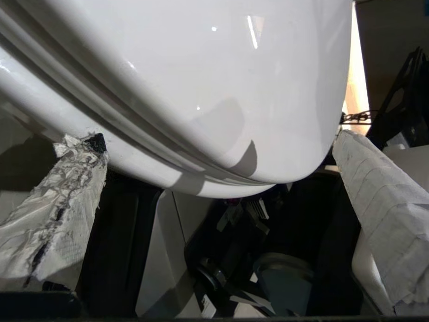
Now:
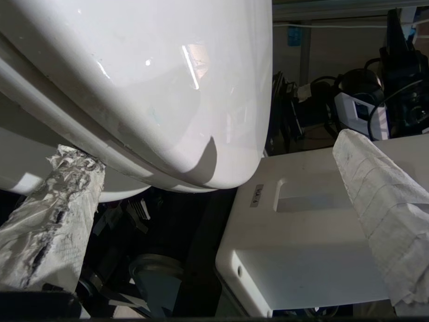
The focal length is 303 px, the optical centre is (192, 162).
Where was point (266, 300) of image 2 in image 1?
hidden
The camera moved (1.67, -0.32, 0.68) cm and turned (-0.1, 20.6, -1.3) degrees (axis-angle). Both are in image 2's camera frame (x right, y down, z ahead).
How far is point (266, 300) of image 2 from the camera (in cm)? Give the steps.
Match in image 1: hidden, so can't triangulate
Depth by eye ~ 37.1 cm
